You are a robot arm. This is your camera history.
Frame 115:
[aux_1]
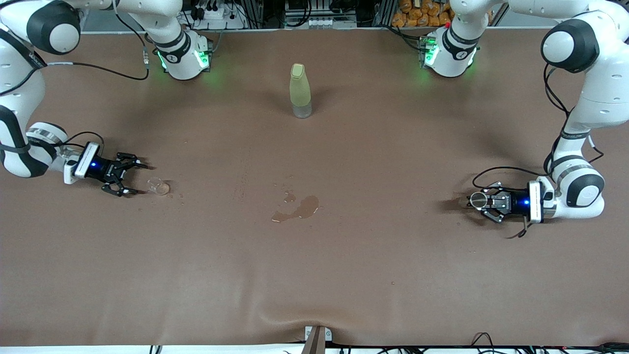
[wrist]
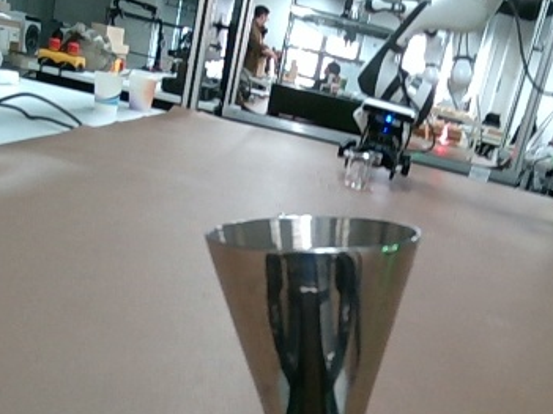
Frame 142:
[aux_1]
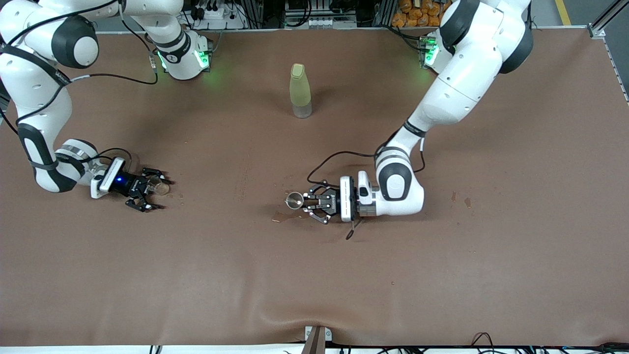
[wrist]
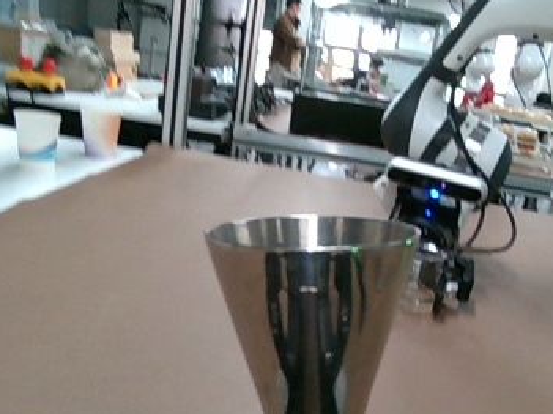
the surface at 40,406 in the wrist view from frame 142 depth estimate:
15.1 in
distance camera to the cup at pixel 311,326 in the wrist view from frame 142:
4.5 in
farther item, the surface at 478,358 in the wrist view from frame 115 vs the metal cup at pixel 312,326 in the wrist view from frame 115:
the surface at 478,358 in the wrist view from frame 115
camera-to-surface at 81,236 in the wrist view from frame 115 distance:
21.5 in
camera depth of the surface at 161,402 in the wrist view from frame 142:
15.9 in
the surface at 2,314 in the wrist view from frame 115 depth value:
14.9 in
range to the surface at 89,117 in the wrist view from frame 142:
46.5 in
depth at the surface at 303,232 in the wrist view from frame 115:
5.9 in
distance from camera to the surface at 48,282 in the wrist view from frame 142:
22.5 in
